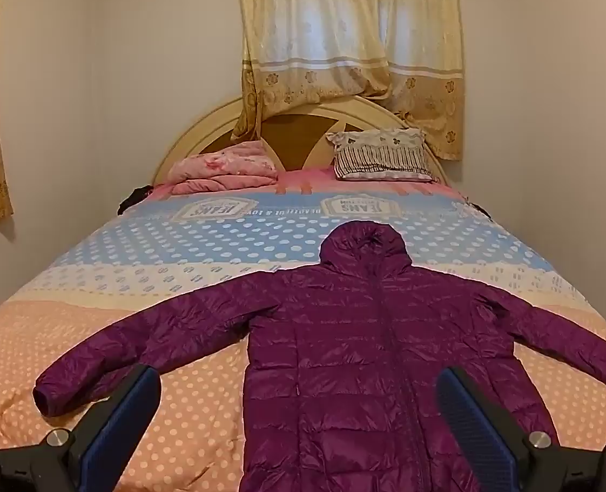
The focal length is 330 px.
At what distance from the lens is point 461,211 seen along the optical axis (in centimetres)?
121.8

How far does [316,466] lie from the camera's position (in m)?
0.297

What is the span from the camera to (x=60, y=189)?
66.01 inches

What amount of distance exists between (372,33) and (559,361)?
187.5 centimetres

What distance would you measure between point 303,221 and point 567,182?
151.0 cm

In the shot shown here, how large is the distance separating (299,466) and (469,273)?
2.062 feet

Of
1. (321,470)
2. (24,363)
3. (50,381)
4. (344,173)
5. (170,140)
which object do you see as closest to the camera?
(321,470)

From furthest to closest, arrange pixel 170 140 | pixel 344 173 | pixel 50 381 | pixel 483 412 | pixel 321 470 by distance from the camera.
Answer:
pixel 170 140, pixel 344 173, pixel 50 381, pixel 321 470, pixel 483 412

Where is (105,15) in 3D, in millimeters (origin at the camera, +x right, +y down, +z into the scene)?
(-1375, -1667, 1635)

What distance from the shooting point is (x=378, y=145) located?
1.771m

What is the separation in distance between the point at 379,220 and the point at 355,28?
1300mm

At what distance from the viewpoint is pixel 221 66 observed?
181.0 centimetres

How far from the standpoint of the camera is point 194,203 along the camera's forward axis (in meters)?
1.370

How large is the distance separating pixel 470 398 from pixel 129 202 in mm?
2115

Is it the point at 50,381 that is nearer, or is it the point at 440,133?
the point at 50,381

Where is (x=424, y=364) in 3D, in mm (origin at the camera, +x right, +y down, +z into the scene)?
(176, 167, 437)

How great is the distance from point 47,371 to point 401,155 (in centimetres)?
180.0

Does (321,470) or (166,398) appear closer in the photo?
(321,470)

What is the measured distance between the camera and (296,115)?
1.878 metres

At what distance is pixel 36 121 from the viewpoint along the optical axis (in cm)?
138.1

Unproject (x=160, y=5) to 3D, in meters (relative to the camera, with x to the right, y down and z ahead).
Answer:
(-0.922, -1.614, 1.636)

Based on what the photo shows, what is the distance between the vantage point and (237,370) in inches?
18.32

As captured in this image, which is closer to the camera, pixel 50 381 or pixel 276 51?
pixel 50 381
